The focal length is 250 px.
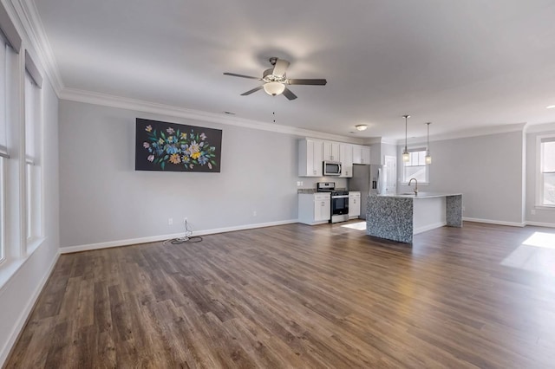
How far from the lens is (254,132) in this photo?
6191 millimetres

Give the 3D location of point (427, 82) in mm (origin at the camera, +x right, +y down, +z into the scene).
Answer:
(2122, -1445, 3592)

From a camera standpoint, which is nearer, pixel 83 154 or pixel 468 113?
pixel 83 154

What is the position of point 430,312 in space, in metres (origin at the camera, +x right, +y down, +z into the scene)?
(1.40, 1.17, 2.32)

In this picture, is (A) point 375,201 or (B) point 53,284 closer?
(B) point 53,284

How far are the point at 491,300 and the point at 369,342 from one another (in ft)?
5.20

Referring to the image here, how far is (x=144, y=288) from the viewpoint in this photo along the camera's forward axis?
9.29ft

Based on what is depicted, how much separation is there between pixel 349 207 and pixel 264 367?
20.7 feet

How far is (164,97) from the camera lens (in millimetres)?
4375

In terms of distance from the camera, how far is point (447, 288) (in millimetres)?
2826

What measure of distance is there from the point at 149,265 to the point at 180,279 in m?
0.78

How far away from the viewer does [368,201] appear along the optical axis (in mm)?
5465

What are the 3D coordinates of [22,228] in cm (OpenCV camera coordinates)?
(-219, 37, 217)

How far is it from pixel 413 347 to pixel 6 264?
3181 millimetres

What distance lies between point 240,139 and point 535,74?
4.99 meters

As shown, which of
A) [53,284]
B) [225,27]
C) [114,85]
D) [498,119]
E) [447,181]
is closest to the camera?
[225,27]

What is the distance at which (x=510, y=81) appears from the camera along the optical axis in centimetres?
352

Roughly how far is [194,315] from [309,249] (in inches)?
98.8

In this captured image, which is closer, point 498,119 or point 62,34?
point 62,34

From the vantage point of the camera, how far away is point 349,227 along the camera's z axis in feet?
21.2

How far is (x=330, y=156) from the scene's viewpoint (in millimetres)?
7371

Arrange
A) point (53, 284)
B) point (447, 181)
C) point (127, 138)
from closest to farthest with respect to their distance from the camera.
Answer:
point (53, 284)
point (127, 138)
point (447, 181)

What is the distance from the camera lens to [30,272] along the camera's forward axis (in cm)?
239
